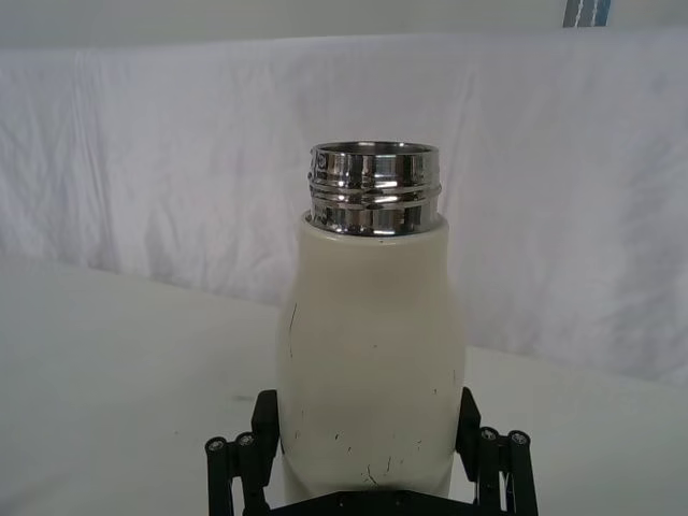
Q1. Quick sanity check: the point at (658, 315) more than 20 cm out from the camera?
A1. Yep

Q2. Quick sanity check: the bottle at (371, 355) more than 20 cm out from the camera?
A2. Nope

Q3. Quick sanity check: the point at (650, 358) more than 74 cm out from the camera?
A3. Nope

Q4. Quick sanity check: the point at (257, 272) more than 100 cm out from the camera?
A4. Nope

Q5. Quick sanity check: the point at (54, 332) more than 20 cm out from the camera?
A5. Yep

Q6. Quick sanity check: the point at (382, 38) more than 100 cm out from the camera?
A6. Nope

